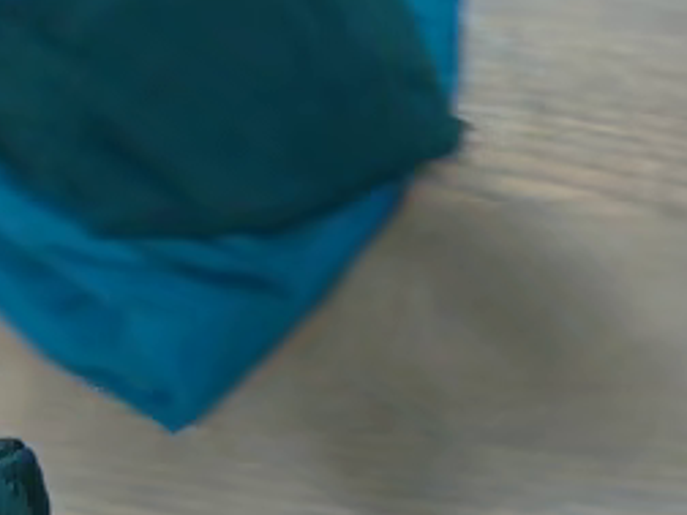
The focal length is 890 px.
<question>How far is the dark blue garment near x=118, y=292 from me, looking through this camera, in inches?</question>
<answer>15.5</answer>
<question>What's the range from the camera to the black garment near x=200, y=47, in inches?</question>
<answer>16.6</answer>
<question>Distance between the black garment near x=200, y=47 and the dark blue garment near x=118, y=292 please
Measure in inches.</question>
<answer>4.7</answer>
<question>distance from camera to the spot at x=453, y=328, in inches?</question>
<answer>17.4</answer>
<question>the spot at x=325, y=246 vs the spot at x=650, y=36, which is further away</question>
<answer>spot at x=650, y=36</answer>
<question>The spot at x=522, y=183 is further than the spot at x=53, y=162 by how much, in inches?</question>
<answer>3.4</answer>
<question>please estimate depth for the spot at x=260, y=510
Measure in inches.</question>
<answer>16.1</answer>
